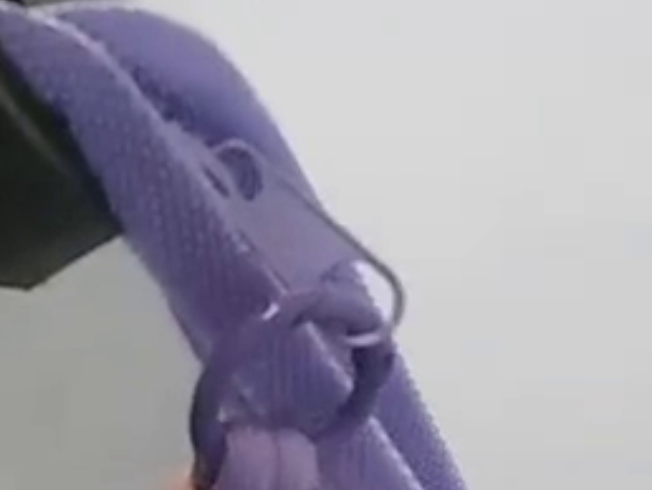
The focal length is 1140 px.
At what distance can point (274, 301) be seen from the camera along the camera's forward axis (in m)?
0.117

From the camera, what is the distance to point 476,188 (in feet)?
1.785

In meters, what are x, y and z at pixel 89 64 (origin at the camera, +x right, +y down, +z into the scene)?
(-0.021, -0.016, 0.102)

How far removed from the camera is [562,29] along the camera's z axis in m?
0.523

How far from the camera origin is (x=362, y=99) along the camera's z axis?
0.571 m

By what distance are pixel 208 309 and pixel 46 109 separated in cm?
2.7

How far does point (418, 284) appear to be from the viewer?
0.561m

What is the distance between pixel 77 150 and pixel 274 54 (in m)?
0.497

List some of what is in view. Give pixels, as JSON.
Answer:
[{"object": "zipper slider", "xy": [279, 380]}]

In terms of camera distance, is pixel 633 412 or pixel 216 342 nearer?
pixel 216 342

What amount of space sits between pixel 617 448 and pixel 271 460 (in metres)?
0.431

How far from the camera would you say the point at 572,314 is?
525 mm

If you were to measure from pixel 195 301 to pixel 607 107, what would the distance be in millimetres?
425

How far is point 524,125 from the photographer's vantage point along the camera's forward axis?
1.746ft

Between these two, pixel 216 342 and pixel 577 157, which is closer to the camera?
pixel 216 342

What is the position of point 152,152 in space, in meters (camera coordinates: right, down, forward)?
(-0.016, -0.009, 0.107)

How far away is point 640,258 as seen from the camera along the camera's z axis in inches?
20.07
